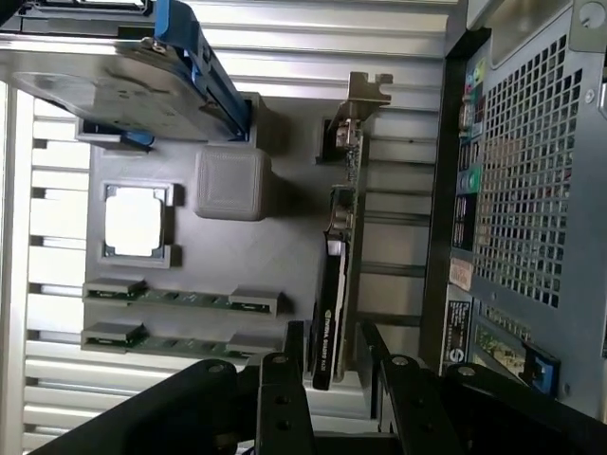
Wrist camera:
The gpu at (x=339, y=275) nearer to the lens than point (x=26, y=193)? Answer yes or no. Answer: Yes.
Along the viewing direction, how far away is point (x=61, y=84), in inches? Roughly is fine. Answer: It's 7 inches away.
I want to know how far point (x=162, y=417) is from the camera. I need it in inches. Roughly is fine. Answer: Somewhere near 3 inches.
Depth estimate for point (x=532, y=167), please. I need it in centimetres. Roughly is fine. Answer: Maybe 17 centimetres.
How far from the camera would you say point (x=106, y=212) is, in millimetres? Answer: Estimated at 281 millimetres.
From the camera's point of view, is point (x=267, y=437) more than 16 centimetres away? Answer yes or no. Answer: No.
